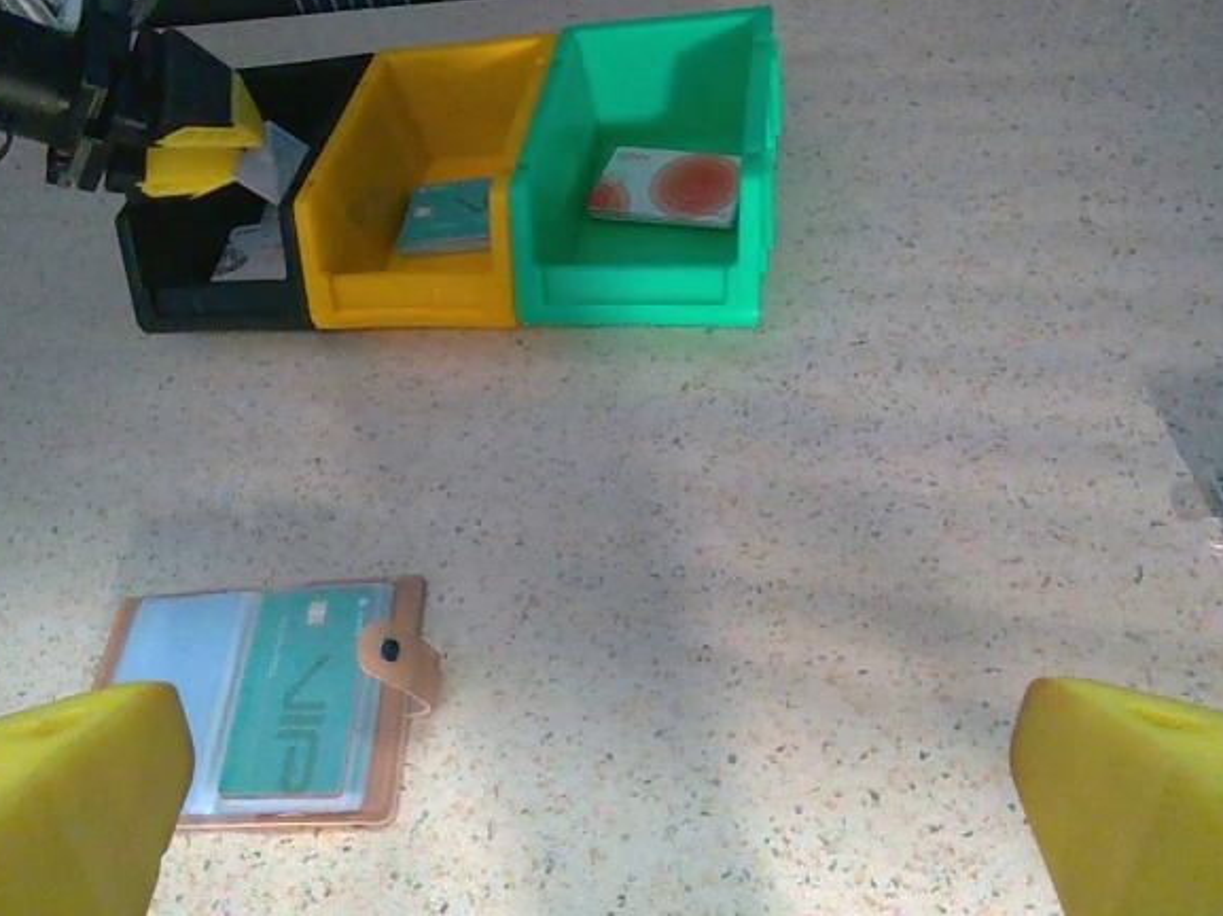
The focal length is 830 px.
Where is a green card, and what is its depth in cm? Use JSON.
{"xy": [297, 726], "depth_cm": 34.3}
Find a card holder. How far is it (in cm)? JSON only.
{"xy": [399, 747], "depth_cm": 33.5}
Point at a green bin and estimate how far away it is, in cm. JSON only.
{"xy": [636, 291], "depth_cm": 40.1}
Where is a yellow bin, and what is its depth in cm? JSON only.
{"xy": [414, 291], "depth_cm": 43.2}
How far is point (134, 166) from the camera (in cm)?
43.0
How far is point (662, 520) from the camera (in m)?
0.372
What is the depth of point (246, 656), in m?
0.368
